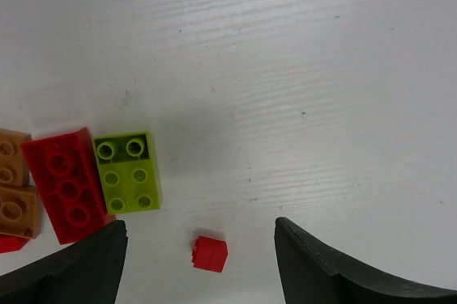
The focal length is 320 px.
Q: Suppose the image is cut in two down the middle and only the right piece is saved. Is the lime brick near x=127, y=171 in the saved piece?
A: no
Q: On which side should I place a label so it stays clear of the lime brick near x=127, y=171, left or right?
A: right
